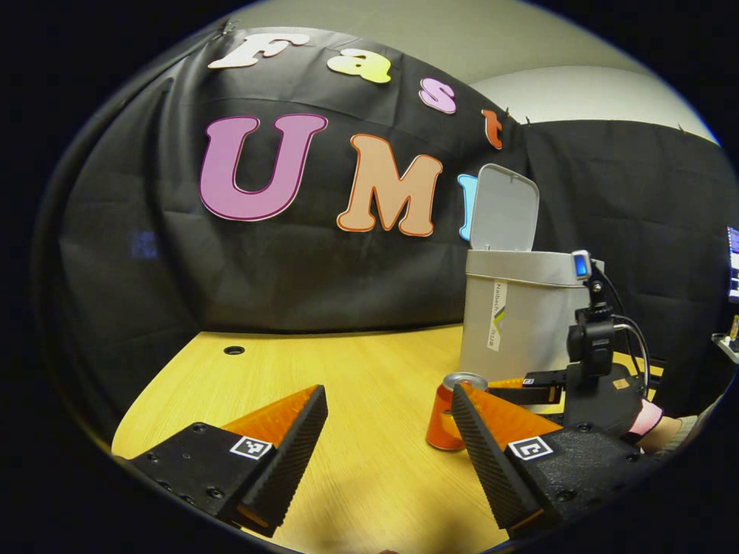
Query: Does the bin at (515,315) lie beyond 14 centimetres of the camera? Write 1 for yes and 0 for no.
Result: 1
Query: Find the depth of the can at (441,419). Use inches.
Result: 8.4 inches
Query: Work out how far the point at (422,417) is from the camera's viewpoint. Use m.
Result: 0.296 metres
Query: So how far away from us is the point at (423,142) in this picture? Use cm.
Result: 62.4 centimetres
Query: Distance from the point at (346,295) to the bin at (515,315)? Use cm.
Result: 42.5 centimetres
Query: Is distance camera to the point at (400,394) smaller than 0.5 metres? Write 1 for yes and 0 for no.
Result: 1
